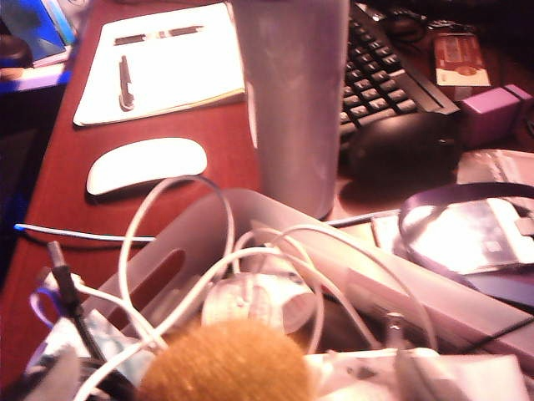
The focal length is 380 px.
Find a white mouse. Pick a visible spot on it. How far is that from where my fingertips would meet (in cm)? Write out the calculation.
Where the fingertips would meet: at (236, 347), depth ≈ 9.6 cm
White mouse: at (146, 164), depth ≈ 37.4 cm
Forward = object depth − fingertip depth = 37.4 − 9.6 = 27.8 cm
Right of the fingertips ≈ -11.4 cm
Down from the fingertips ≈ -7.2 cm
Total distance = √(forward² + right² + down²) = √(27.8² + (-11.4)² + (-7.2)²) = 30.9 cm
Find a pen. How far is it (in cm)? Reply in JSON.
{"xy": [178, 33], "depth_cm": 58.7}
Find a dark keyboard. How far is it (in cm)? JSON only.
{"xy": [384, 79], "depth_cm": 38.8}
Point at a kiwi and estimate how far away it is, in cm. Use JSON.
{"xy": [224, 362], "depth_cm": 13.0}
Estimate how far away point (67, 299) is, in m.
0.175
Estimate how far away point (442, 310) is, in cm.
18.4
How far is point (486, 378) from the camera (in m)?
0.141
